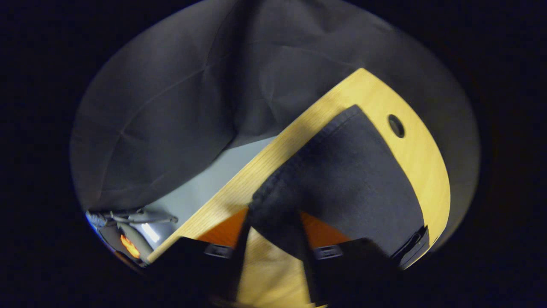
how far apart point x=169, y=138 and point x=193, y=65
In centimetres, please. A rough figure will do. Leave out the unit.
33
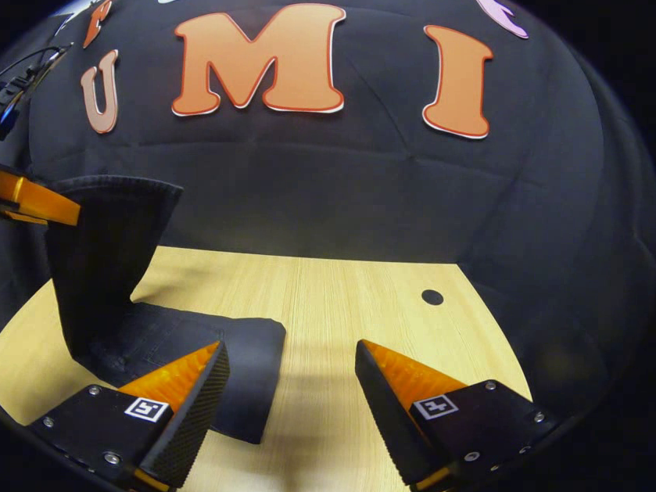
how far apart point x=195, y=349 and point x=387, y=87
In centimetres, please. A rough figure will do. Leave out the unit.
63
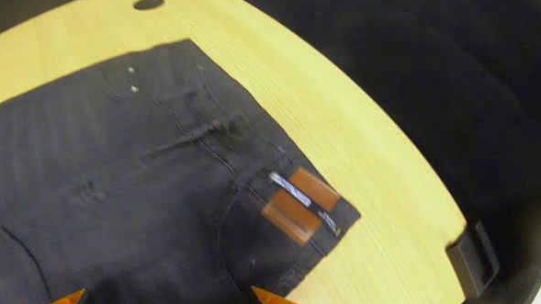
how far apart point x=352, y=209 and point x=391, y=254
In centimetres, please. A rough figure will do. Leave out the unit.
7
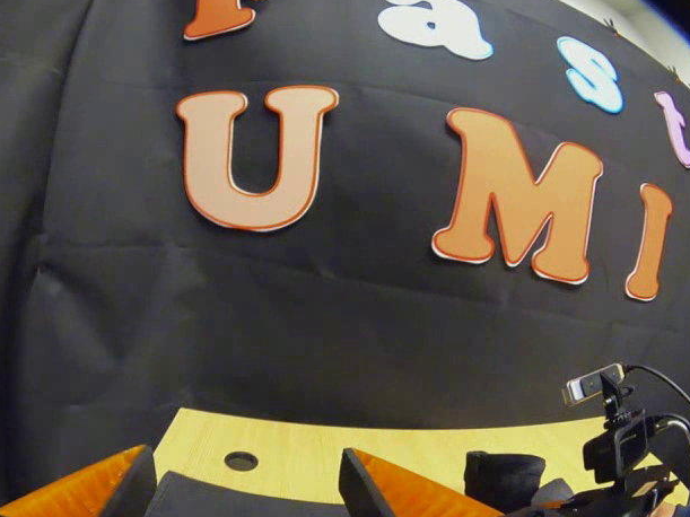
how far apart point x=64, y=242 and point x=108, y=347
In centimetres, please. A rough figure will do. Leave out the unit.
25
